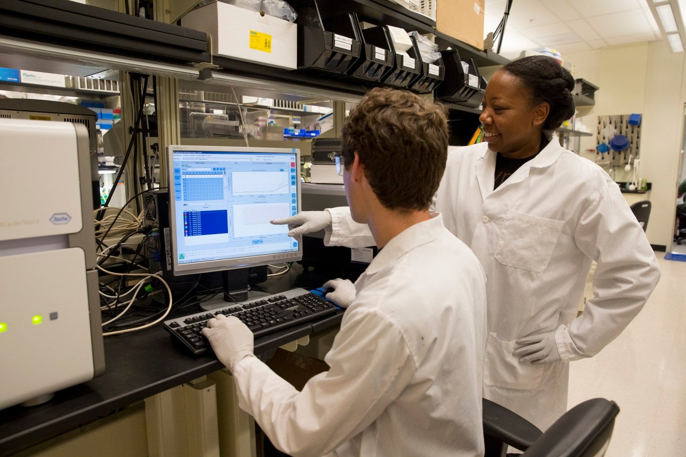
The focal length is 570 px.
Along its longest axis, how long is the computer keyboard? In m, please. approx. 0.41 meters
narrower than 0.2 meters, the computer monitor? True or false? false
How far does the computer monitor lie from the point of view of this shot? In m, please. approx. 1.53 meters
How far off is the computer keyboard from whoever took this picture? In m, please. approx. 1.35 meters
